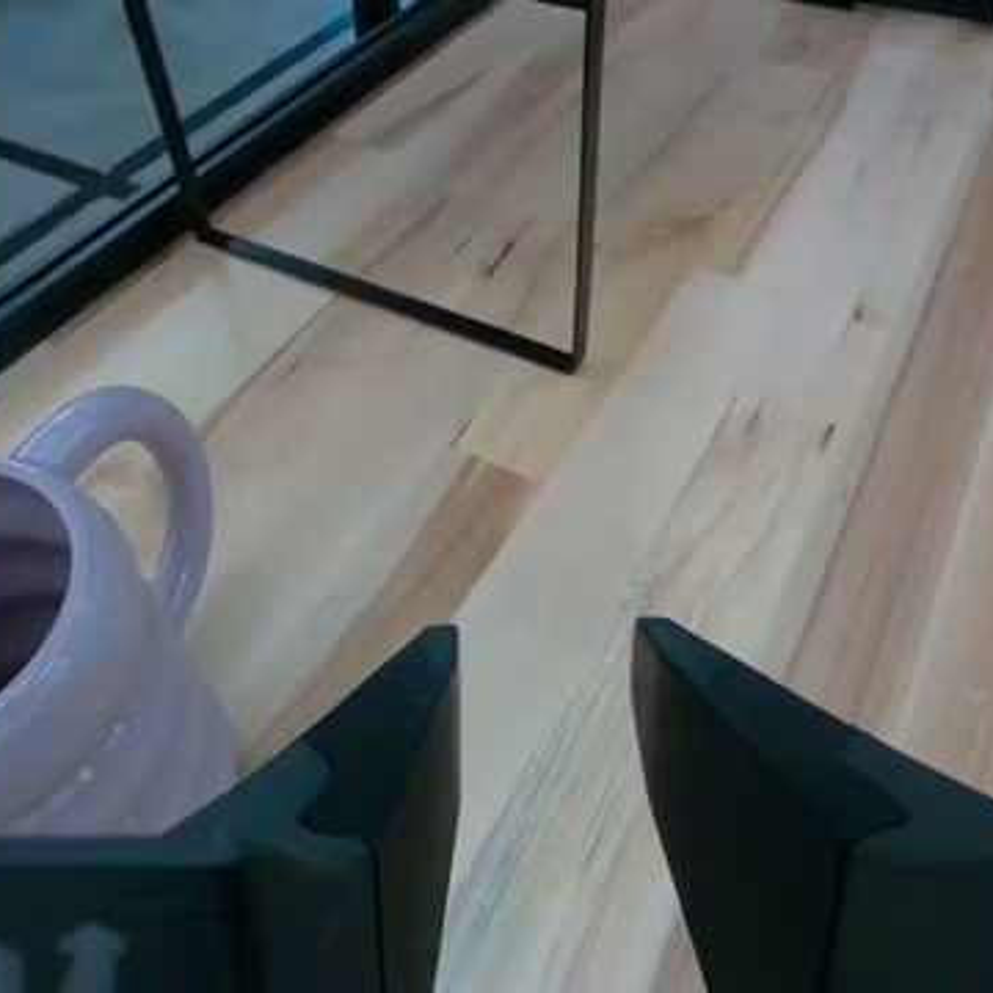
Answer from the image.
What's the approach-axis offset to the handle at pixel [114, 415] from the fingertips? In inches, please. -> 4.7in forward.
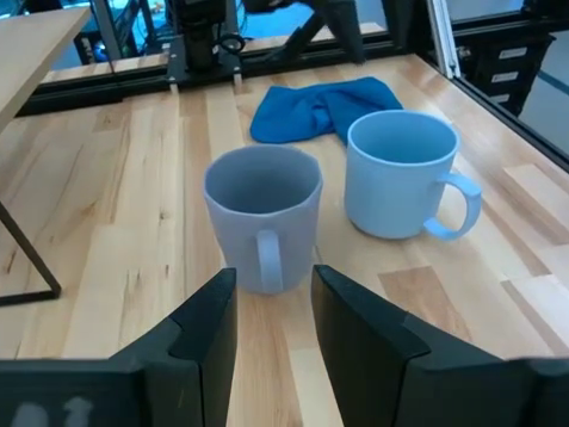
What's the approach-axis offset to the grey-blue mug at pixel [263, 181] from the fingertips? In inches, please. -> 8.7in forward.
